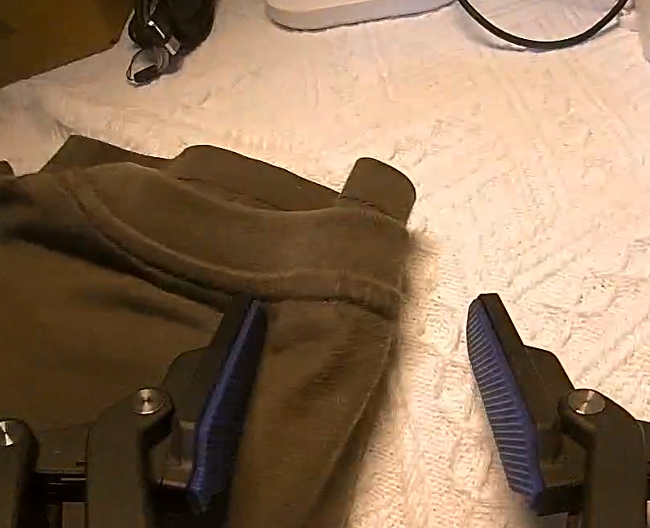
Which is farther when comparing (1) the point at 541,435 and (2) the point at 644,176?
(2) the point at 644,176

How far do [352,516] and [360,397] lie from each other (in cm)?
3.2

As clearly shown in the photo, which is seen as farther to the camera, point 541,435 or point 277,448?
point 277,448

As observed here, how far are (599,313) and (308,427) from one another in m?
0.082

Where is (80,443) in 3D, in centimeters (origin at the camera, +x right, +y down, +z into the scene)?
(-4.4, 3.4, 8.0)

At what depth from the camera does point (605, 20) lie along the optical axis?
0.173 meters

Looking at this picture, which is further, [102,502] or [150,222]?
[150,222]

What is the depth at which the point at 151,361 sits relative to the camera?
13.1 cm

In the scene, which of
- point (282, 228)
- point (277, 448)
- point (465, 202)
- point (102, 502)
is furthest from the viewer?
point (465, 202)

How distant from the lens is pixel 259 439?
109 mm

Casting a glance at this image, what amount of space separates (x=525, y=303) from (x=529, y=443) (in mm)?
63

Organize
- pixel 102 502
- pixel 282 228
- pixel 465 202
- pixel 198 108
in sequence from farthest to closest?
pixel 198 108, pixel 465 202, pixel 282 228, pixel 102 502

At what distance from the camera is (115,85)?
0.247 metres

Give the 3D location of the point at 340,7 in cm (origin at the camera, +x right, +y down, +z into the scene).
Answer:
(0.6, -12.2, 21.9)

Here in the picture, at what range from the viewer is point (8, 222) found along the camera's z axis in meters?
0.155

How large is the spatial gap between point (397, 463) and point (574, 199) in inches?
3.79

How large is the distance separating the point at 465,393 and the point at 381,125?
0.107 m

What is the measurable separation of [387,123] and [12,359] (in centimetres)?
15.8

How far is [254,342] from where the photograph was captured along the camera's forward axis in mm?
113

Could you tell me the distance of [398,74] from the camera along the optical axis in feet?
0.648

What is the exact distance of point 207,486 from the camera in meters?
0.078

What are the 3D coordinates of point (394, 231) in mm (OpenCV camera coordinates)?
(17, -8, 127)

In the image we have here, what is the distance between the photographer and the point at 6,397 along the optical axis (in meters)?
0.130
